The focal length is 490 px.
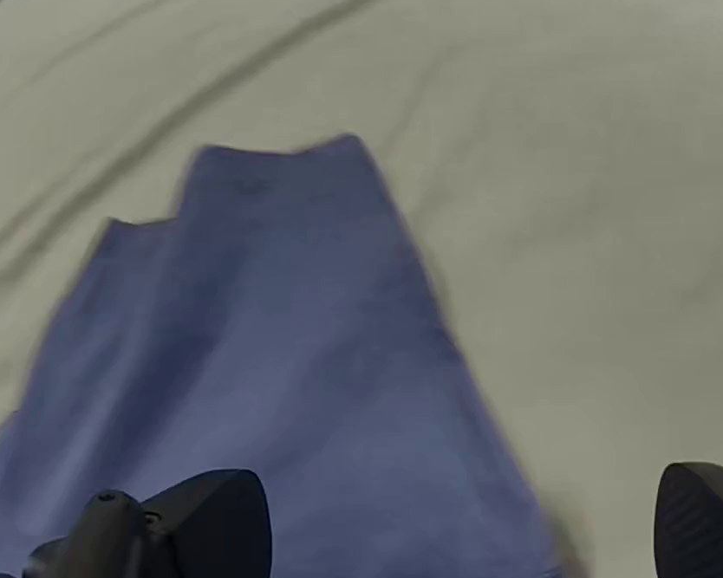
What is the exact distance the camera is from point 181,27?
37.5 cm

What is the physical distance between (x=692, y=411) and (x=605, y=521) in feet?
0.160

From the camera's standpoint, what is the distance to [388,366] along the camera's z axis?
16.8 cm

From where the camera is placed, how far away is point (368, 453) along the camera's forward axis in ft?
0.501

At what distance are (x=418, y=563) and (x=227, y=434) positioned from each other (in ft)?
0.250

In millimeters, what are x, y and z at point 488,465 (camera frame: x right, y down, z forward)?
(37, 55, 141)

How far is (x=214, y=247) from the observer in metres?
0.209

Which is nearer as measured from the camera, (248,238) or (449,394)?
(449,394)

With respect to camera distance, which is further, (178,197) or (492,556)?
(178,197)

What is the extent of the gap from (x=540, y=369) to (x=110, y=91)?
353 millimetres

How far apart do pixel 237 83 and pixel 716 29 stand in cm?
34.7

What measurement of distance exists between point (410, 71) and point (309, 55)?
7.5cm

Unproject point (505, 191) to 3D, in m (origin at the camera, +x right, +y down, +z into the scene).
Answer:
(0.062, -0.042, 0.204)

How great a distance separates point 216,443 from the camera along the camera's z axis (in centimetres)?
16.3

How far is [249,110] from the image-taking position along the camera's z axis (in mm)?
274

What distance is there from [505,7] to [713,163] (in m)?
0.196

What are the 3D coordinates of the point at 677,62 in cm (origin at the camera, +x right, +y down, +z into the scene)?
(19.5, -14.4, 24.4)

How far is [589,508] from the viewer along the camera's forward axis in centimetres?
12.8

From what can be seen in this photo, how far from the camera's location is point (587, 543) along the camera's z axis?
0.123 metres

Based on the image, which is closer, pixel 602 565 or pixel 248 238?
pixel 602 565

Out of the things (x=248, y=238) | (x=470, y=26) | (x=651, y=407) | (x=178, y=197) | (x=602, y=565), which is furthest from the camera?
(x=470, y=26)

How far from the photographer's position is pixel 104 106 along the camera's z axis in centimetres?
31.8

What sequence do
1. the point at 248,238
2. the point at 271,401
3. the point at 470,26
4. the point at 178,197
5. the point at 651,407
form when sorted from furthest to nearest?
the point at 470,26
the point at 178,197
the point at 248,238
the point at 271,401
the point at 651,407
